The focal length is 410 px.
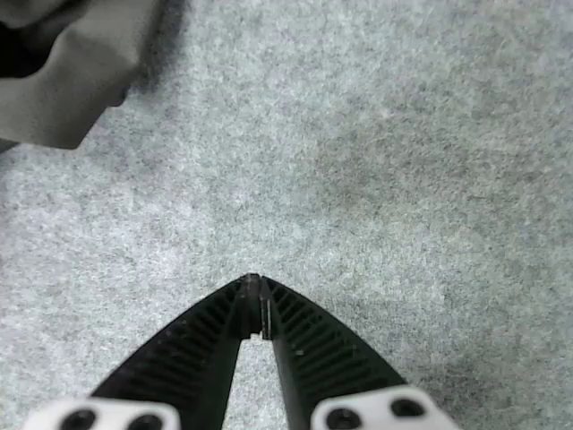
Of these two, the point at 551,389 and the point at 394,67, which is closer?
the point at 394,67

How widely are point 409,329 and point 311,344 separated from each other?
9.0cm

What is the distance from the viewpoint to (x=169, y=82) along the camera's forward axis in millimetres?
149

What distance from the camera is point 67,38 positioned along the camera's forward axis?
11.9 centimetres

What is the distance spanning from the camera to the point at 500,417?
0.602 feet

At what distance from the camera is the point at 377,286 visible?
168 mm

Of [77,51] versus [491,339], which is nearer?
[77,51]

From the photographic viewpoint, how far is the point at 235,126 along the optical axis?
0.152m

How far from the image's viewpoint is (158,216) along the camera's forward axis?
16.4 cm

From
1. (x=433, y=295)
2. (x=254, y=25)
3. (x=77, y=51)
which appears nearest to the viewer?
(x=77, y=51)

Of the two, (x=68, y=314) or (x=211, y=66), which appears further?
(x=68, y=314)

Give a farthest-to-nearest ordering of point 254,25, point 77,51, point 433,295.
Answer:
point 433,295, point 254,25, point 77,51

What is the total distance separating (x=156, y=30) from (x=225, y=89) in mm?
29

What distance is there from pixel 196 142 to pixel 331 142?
0.167ft

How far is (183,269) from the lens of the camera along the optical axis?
0.169 metres

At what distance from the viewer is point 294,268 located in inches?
6.57

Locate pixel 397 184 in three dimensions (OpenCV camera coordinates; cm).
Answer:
(4.6, -1.1, 15.5)

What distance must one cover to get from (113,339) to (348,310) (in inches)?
4.10

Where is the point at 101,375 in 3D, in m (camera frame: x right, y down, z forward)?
(-0.080, 0.075, 0.187)

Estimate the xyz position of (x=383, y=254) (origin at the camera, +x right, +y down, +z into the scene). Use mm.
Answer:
(43, 17, 164)

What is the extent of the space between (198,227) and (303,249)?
4.3 centimetres

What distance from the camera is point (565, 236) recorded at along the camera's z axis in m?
0.159
